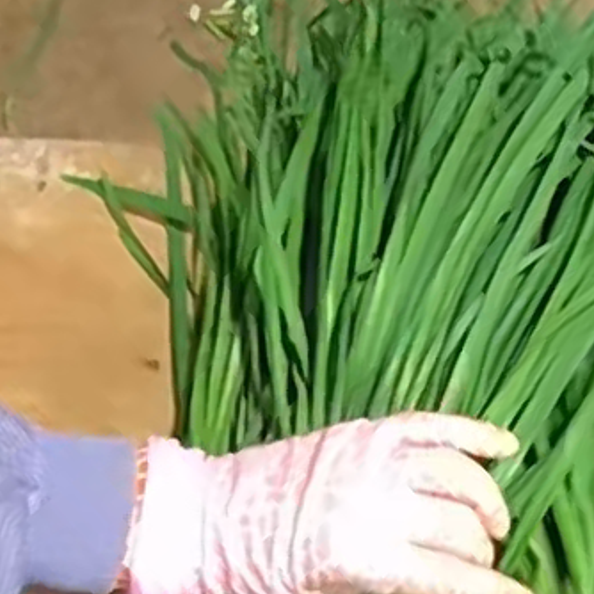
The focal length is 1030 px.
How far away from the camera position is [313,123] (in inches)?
20.75

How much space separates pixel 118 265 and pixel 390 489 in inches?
10.04

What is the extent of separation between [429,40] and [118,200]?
0.606ft

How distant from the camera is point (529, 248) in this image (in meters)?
0.451

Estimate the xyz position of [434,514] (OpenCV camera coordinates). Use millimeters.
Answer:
(50, 79, 366)

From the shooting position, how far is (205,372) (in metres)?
0.494

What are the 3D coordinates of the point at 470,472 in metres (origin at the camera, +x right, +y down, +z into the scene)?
(0.065, 0.066, 0.383)

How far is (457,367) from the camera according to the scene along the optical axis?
423mm

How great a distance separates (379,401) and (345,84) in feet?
0.552

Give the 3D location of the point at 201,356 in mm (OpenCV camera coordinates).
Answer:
(-45, 29, 504)

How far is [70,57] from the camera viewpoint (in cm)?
99.3

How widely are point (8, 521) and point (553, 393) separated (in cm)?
21.9

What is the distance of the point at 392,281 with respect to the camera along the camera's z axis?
1.441ft

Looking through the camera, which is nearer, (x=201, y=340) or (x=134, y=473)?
(x=134, y=473)

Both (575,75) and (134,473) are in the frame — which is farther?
(575,75)

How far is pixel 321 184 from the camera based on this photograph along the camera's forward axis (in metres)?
0.499

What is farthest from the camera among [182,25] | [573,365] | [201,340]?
[182,25]

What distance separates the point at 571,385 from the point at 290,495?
138 mm

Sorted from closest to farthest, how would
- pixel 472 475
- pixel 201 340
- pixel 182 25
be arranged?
pixel 472 475 < pixel 201 340 < pixel 182 25

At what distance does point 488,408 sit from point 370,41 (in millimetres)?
200

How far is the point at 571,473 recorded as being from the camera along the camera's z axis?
406 mm

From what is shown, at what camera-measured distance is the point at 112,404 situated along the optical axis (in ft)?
1.757

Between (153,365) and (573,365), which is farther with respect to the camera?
(153,365)
